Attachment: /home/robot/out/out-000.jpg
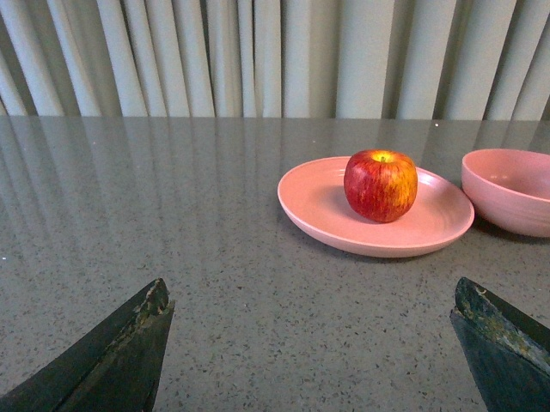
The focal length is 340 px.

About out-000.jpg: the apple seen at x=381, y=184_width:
6.7 cm.
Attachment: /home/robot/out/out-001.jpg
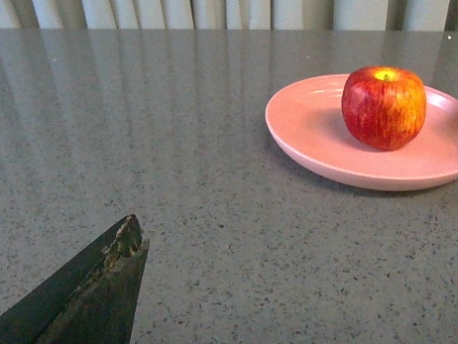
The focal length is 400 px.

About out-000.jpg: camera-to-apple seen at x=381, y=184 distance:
31.0 cm.
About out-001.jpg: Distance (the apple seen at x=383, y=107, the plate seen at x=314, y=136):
7.6 cm.
